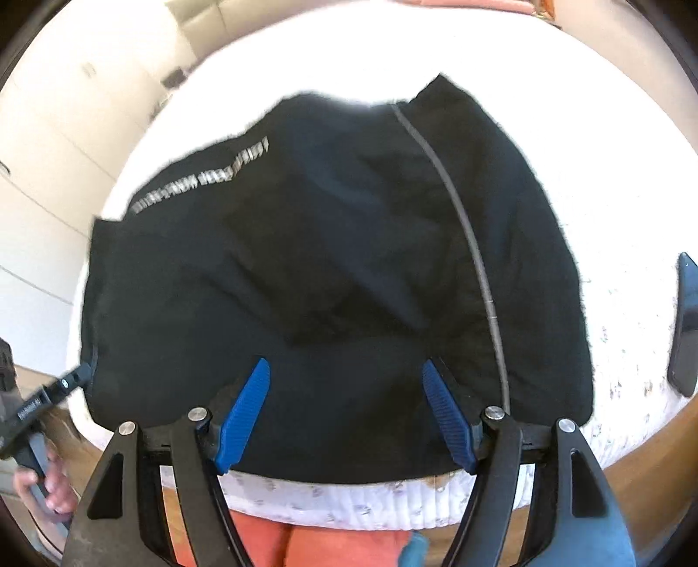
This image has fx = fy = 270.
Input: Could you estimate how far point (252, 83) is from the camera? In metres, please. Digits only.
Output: 0.622
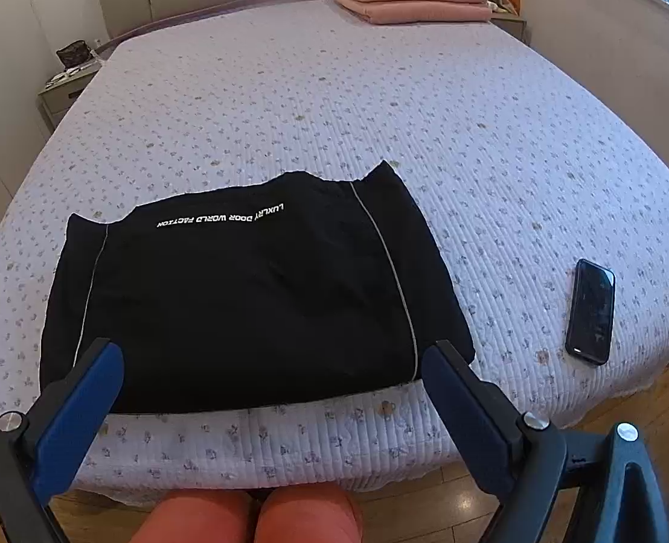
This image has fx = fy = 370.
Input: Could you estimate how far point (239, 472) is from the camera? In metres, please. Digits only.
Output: 0.371
